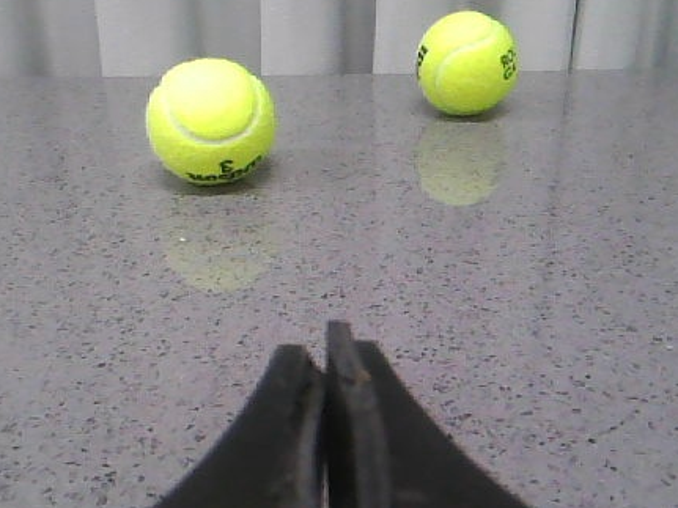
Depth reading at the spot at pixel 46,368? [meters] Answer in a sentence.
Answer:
From where the picture was taken, the spot at pixel 46,368 is about 0.266 m away.
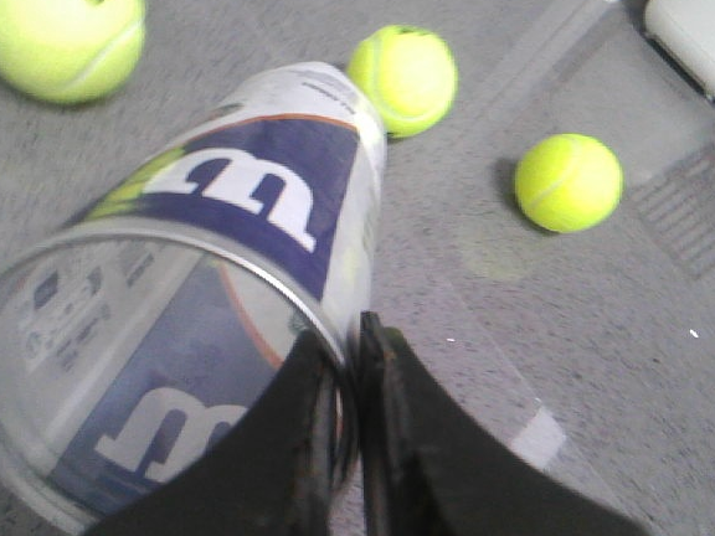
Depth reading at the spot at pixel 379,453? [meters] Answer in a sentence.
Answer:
From where the picture was taken, the spot at pixel 379,453 is about 0.096 m away.
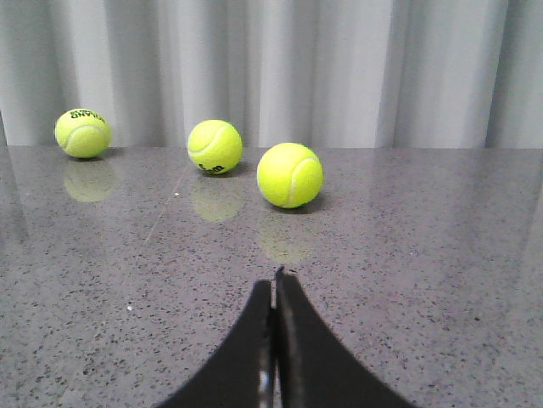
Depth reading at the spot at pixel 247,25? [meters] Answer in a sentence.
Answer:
From where the picture was taken, the spot at pixel 247,25 is about 0.606 m away.
